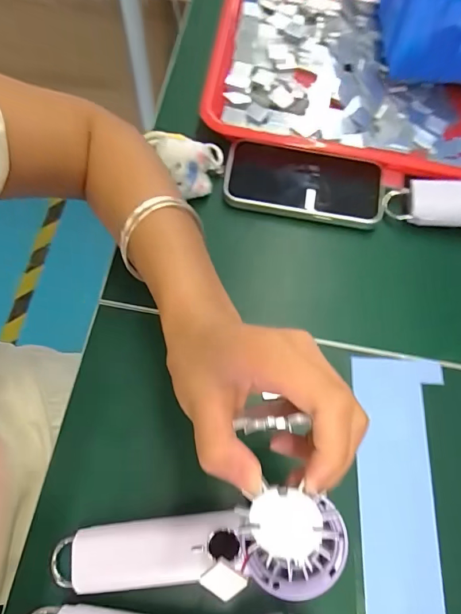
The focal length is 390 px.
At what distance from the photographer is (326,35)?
1.631 feet

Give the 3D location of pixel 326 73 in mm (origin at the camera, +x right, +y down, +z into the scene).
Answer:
(105, -228, 479)

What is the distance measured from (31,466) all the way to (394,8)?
0.590m

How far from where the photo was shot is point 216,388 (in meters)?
0.185

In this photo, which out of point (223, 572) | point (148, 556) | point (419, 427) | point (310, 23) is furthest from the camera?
point (310, 23)

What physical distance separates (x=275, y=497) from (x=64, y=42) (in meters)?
1.168

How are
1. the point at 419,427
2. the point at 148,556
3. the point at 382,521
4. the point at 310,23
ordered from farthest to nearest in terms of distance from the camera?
1. the point at 310,23
2. the point at 419,427
3. the point at 382,521
4. the point at 148,556

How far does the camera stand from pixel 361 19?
1.646 ft

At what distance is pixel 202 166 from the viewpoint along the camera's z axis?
39.3cm

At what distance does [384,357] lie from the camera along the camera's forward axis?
1.090ft

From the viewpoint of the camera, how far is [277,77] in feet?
1.523

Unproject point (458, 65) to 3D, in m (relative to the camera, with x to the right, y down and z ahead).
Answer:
(0.227, -0.221, 0.441)

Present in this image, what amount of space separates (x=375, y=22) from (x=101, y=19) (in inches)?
26.99

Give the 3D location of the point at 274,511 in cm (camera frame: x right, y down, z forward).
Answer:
(1.9, 9.3, 15.7)

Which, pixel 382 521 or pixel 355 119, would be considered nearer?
pixel 382 521

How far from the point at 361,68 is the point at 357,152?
0.390 ft

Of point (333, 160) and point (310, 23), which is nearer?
point (333, 160)

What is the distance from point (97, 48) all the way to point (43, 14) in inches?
4.23

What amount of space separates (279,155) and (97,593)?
0.404 metres

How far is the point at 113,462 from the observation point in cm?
28.8

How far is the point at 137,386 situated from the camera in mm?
324

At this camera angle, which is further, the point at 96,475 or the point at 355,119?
the point at 355,119

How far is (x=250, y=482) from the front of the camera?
6.29 inches
